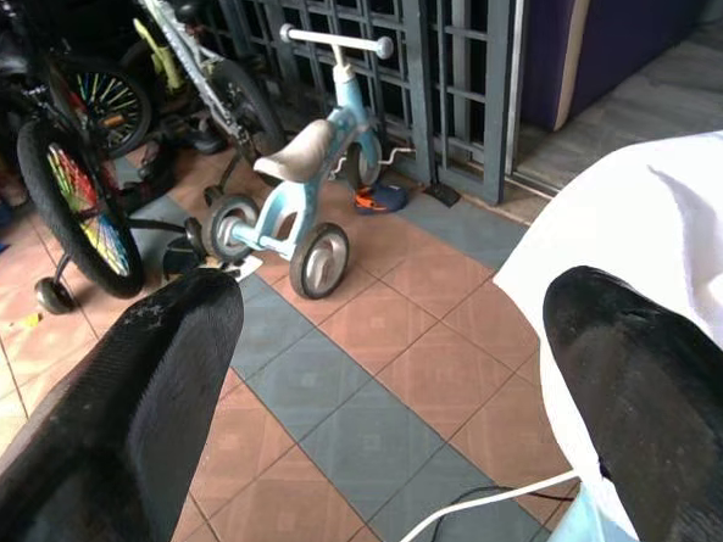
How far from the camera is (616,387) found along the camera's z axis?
78mm

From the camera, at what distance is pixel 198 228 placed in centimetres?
125.5

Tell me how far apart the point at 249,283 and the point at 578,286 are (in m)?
1.166

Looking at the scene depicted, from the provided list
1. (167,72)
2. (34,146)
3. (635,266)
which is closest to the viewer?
(635,266)

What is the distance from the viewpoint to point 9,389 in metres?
1.116

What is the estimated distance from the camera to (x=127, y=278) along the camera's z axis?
1.164 m

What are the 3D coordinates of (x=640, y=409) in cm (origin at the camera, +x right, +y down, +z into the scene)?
(4.0, 2.0, 7.2)

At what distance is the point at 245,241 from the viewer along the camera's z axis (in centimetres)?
120.5

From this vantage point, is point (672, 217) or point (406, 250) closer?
point (672, 217)

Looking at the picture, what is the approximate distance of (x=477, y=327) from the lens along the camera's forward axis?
1.013 metres

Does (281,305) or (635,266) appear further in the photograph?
(281,305)

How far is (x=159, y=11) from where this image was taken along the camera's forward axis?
1.373 m

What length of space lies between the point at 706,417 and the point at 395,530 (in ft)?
2.771

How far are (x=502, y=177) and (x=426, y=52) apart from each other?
32.9 centimetres

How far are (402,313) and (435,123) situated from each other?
495mm

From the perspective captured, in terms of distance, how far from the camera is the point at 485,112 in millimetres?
1079

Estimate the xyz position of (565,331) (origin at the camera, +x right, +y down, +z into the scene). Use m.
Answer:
(0.038, 0.011, 0.094)

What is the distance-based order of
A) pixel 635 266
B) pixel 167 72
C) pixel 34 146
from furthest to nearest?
pixel 167 72, pixel 34 146, pixel 635 266

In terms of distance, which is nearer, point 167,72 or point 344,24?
point 344,24

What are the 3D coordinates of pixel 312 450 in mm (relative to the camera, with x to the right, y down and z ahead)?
(-87, 322, 905)

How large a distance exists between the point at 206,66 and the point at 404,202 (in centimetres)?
66.6

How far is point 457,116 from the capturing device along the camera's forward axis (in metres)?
1.191

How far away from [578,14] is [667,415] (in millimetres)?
1341
